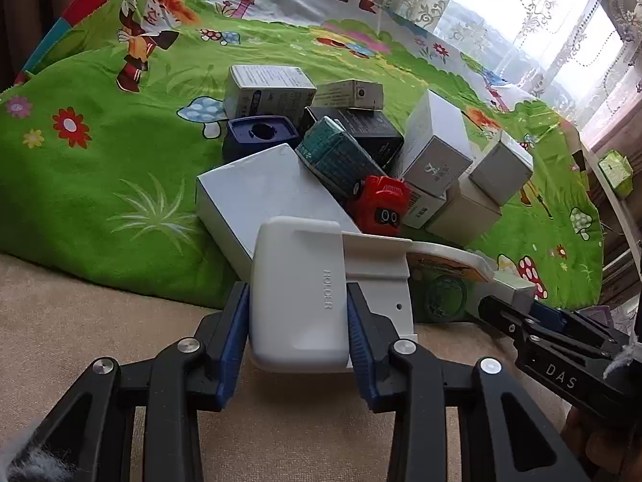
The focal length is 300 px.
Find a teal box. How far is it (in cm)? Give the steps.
Pixel: (333, 155)
Opposite edges: (309, 129), (357, 181)
Size in pixels = √((357 − 309)² + (181 − 129)²) = 71 px
Actual size ≈ 4.5 cm
Depth = focal length × actual size / size in pixels = 300 × 4.5 / 71 = 19.0 cm
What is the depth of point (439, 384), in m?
0.059
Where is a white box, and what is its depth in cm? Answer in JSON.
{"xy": [501, 171], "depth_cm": 19.1}
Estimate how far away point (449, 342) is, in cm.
15.8
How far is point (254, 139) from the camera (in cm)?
19.8
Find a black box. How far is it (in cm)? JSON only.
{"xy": [370, 129], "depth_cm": 22.6}
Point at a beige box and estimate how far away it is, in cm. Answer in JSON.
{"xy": [469, 212], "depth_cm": 20.8}
